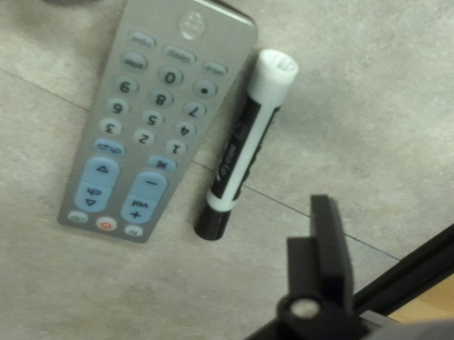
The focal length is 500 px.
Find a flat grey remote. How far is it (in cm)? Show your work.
Location: (158, 106)
Opposite edges: (95, 95), (207, 130)
Span in pixels = sqrt((207 - 95)^2 + (130 - 95)^2) = 117 px
Physical span: about 4.8 cm
Depth = focal length * physical span / span in pixels = 500 * 4.8 / 117 = 20.5 cm
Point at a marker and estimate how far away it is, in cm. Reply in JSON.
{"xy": [246, 144], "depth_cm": 24.3}
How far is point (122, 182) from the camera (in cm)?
24.7
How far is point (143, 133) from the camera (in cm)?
22.3
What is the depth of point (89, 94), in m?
0.235
